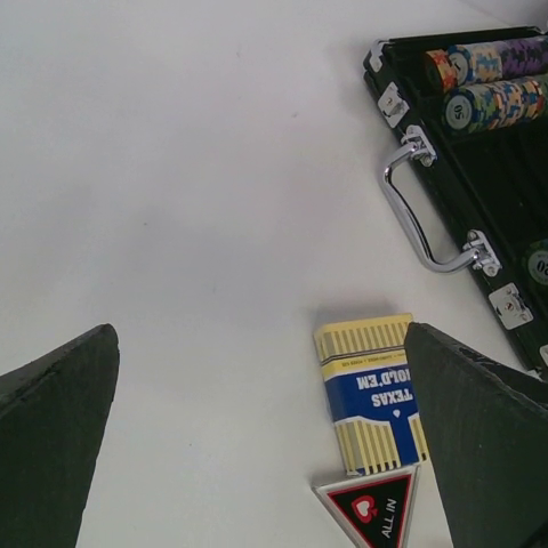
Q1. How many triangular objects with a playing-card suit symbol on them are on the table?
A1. One

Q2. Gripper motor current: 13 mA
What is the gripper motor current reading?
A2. 13 mA

Q3. Is the silver handle near (405, 218) inside 20in of the manipulator's finger tips? Yes or no?
A3. yes

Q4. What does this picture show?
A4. Two dark gripper fingers reach over a white surface with a blue and yellow Texas Hold'em card box, a triangular "ALL IN" marker, and an open black case holding poker chips.

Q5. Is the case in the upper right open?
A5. Yes, the case is open and its contents can be seen.

